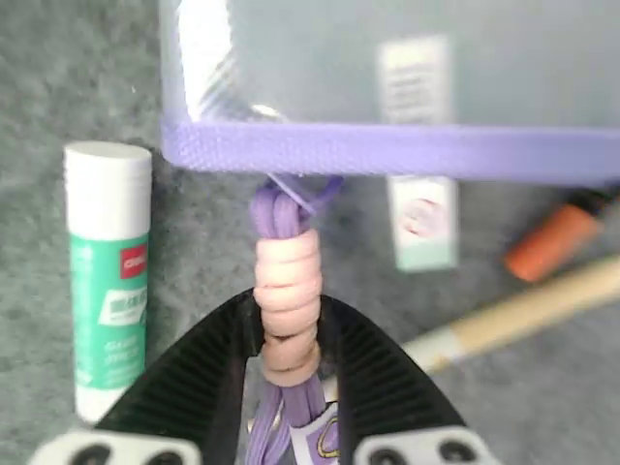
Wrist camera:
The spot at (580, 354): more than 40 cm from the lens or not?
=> no
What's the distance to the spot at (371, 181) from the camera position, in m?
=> 0.129 m
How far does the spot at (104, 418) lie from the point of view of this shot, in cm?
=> 7.8 cm
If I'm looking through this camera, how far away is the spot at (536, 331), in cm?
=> 15.3 cm
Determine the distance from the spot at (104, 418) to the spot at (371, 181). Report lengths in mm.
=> 88 mm
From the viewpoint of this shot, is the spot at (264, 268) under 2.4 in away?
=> no
